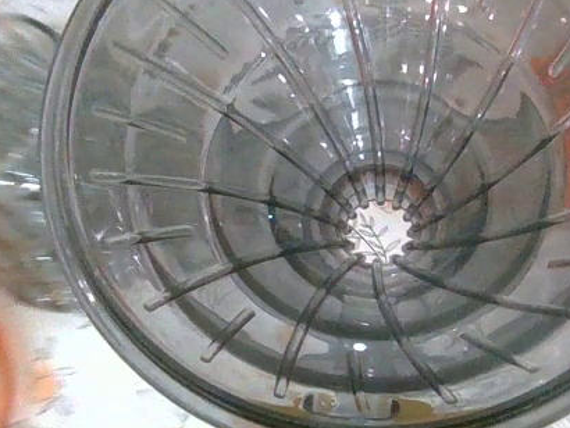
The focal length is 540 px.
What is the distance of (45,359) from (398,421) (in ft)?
0.733

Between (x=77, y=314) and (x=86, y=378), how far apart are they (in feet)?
0.100

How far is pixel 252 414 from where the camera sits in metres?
0.080

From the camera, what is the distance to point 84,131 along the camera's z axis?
10.0cm

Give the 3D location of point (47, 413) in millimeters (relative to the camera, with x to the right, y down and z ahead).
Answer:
(-105, 89, 245)

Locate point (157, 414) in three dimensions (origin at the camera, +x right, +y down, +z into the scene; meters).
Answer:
(-0.055, 0.087, 0.235)

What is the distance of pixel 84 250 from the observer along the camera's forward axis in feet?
0.280

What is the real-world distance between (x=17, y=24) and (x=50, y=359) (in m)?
0.209

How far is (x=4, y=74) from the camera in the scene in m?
0.332

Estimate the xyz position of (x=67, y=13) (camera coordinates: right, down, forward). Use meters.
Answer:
(-0.130, -0.120, 0.342)

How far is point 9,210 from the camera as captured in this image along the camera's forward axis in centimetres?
29.3

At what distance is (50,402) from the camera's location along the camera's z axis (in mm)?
247

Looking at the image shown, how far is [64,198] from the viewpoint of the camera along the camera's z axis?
9.0 centimetres

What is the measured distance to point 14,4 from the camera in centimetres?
35.3

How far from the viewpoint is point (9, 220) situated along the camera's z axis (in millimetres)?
291
